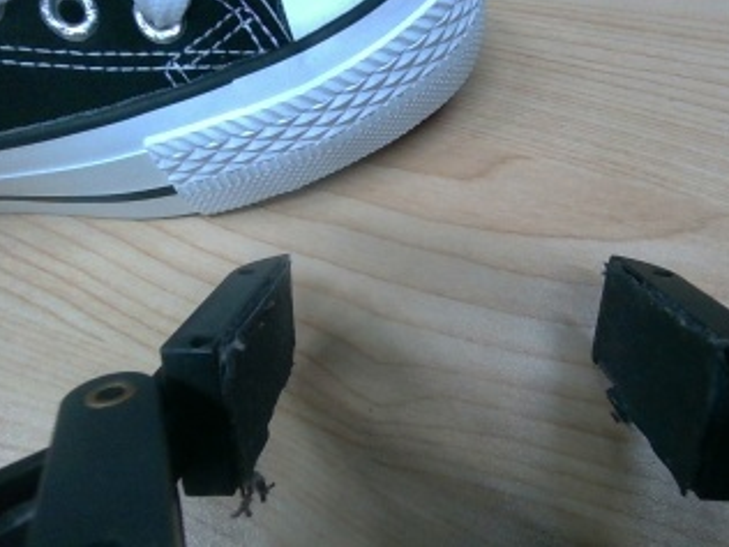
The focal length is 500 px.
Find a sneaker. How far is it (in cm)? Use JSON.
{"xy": [151, 105], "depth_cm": 10.3}
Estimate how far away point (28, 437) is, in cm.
10.5
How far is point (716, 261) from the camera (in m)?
0.118
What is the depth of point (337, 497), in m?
0.096
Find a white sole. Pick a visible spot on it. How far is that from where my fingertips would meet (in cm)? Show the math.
Where the fingertips would meet: pixel (435, 298), depth ≈ 11.2 cm
White sole: pixel (245, 141), depth ≈ 10.9 cm
Ahead = object depth − fingertip depth = 10.9 − 11.2 = -0.3 cm
Right of the fingertips ≈ -4.1 cm
Down from the fingertips ≈ -3.4 cm
Distance = √(ahead² + right² + down²) = √((-0.3)² + (-4.1)² + (-3.4)²) = 5.3 cm
